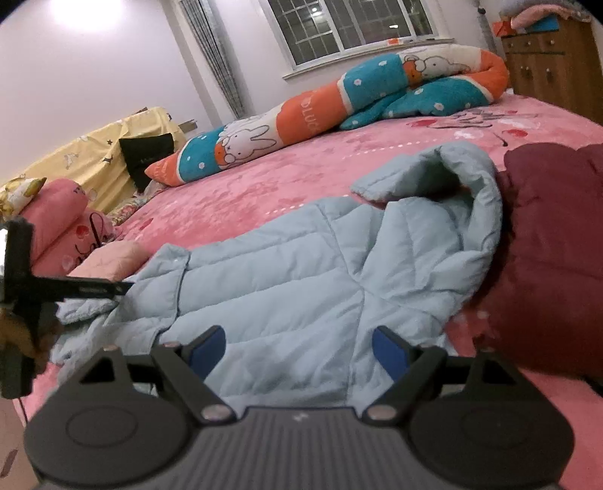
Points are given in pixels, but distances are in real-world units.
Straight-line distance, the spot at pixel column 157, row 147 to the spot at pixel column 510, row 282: 1.723 m.
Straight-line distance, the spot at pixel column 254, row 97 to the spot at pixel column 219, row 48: 0.572 m.
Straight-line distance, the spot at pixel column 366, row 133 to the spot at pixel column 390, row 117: 0.161 m.
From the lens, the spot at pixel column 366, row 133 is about 0.614 m away.
